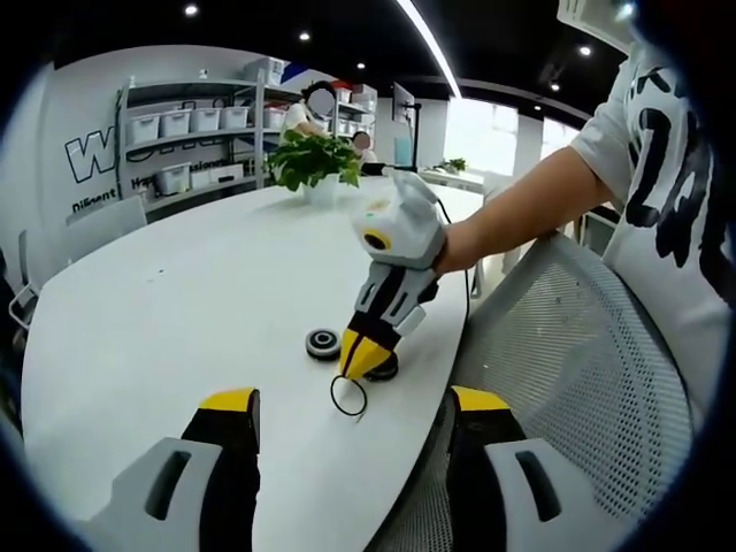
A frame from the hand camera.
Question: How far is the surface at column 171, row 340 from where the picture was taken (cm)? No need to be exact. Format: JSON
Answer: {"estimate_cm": 26}

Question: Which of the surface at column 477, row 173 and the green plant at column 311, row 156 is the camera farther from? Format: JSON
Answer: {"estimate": "surface at column 477, row 173"}

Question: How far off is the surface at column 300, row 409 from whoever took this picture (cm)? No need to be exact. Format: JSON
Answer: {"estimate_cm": 21}

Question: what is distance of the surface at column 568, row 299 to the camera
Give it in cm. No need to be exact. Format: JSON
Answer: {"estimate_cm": 18}

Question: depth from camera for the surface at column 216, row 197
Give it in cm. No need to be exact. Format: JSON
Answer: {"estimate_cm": 235}

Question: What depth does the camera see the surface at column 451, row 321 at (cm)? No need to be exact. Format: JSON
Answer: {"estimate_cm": 34}

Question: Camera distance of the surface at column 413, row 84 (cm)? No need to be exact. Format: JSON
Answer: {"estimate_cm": 414}

